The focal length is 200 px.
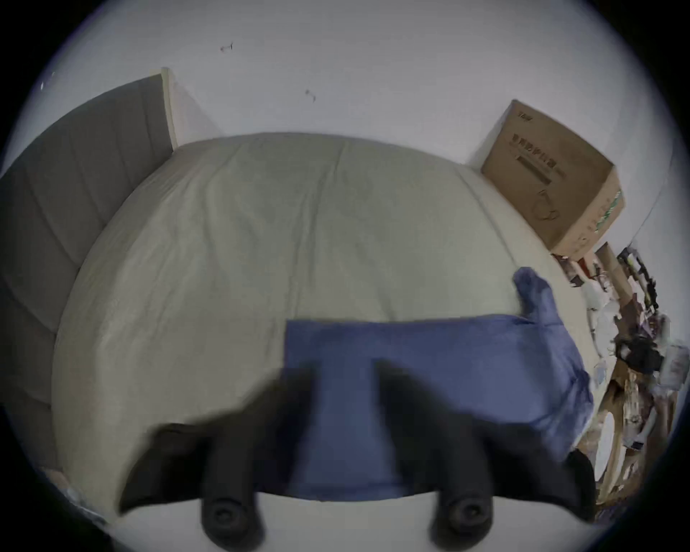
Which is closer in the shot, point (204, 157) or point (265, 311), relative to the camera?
point (265, 311)

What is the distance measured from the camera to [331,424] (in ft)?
0.451

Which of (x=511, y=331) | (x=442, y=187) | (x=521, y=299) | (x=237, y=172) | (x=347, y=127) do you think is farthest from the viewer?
(x=347, y=127)

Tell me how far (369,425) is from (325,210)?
1.118ft

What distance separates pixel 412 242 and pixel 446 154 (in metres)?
0.797

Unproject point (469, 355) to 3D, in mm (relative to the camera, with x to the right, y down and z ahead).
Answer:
(137, 87, 188)

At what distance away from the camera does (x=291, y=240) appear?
0.309m

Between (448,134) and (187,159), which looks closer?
(187,159)

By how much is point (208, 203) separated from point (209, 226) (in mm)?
80

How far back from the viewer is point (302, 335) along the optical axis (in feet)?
0.694

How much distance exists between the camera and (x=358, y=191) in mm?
429

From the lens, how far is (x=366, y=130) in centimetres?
70.6

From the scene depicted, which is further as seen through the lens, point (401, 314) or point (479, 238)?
point (479, 238)

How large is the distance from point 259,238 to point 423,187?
455mm

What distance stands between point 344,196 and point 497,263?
0.376 metres

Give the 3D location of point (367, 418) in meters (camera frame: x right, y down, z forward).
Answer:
(0.018, 0.118, 0.144)

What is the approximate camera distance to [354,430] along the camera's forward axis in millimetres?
136

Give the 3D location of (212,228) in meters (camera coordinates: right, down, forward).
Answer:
(-0.227, -0.084, 0.298)

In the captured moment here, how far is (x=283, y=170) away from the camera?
440 millimetres

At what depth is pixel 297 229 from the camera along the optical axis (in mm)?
325

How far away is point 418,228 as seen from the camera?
388 millimetres

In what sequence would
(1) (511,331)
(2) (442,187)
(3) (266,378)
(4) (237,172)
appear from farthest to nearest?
(2) (442,187) → (4) (237,172) → (1) (511,331) → (3) (266,378)

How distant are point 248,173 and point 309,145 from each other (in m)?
0.267
